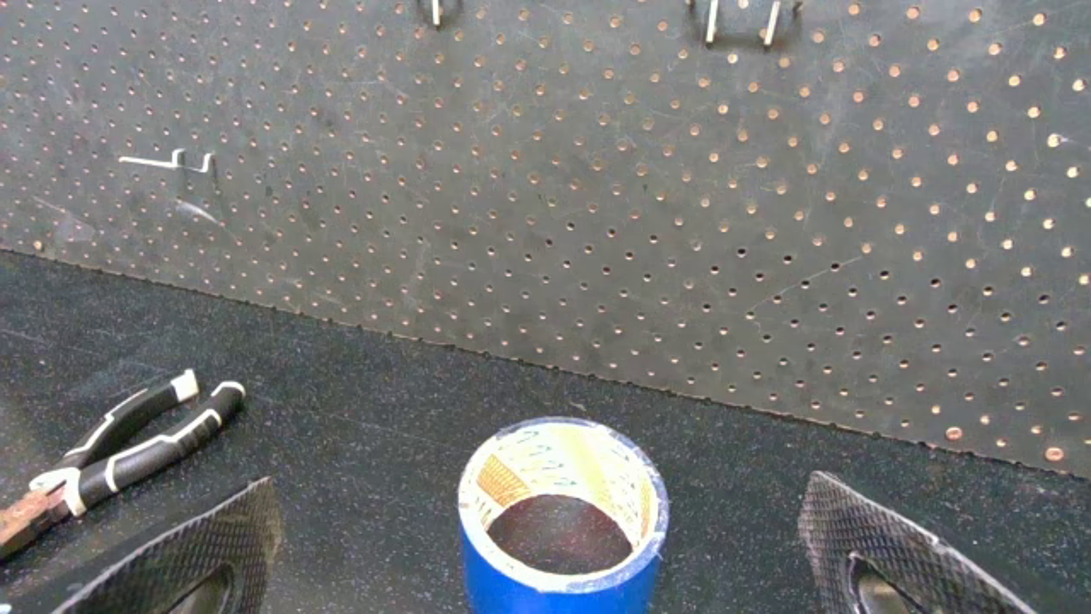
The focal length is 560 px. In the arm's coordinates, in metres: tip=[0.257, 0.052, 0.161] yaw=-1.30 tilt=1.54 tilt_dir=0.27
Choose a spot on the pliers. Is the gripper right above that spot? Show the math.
Pliers: pixel (137, 463)
Going straight down, the gripper lands: below the image
Error right in the image ≈ -0.205 m
Error up in the image ≈ 0.135 m
Image right, in the arm's axes = (cos(yaw), sin(yaw)) = (cos(-1.30), sin(-1.30)) = (0.267, -0.964)
Image up, in the arm's axes = (-sin(yaw), cos(yaw)) = (0.964, 0.267)
Move = error right × image right + error up × image up = -0.205 × (0.267, -0.964) + 0.135 × (0.964, 0.267) = (0.075, 0.234) m
Target = tip + move = (0.257, 0.052) + (0.075, 0.234) = (0.332, 0.286) m
Length of the move = √(0.075² + 0.234²) = 0.246 m
Lined up (within 0.02 m)? 0.246 ≥ 0.02, so no
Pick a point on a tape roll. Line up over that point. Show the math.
Tape roll: pixel (559, 522)
Going straight down, the gripper lands: below the image
Error right in the image ≈ 0.015 m
Error up in the image ≈ 0.120 m
Image right, in the arm's axes = (cos(yaw), sin(yaw)) = (cos(-1.30), sin(-1.30)) = (0.267, -0.964)
Image up, in the arm's axes = (-sin(yaw), cos(yaw)) = (0.964, 0.267)
Move = error right × image right + error up × image up = 0.015 × (0.267, -0.964) + 0.120 × (0.964, 0.267) = (0.120, 0.018) m
Target = tip + move = (0.257, 0.052) + (0.120, 0.018) = (0.377, 0.070) m
Length of the move = √(0.120² + 0.018²) = 0.121 m
Lined up to begin with (within 0.02 m)? 0.121 ≥ 0.02, so no
